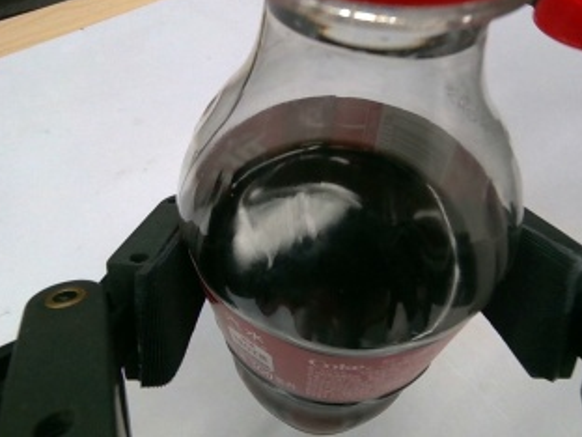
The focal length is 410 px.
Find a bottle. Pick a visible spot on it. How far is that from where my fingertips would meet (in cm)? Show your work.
Where the fingertips would meet: pixel (340, 240), depth: about 11.4 cm
Bottle: pixel (351, 208), depth: about 6.5 cm
Ahead = object depth - fingertip depth = 6.5 - 11.4 = -4.9 cm
Right of the fingertips: about -0.2 cm
Down from the fingertips: about -0.8 cm
Total distance = sqrt(ahead^2 + right^2 + down^2) = sqrt((-4.9)^2 + (-0.2)^2 + (-0.8)^2) = 5.0 cm
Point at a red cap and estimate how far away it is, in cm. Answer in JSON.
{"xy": [577, 12], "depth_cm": 10.4}
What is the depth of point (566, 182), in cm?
29.4
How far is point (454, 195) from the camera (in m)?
0.067
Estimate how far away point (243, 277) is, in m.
0.071
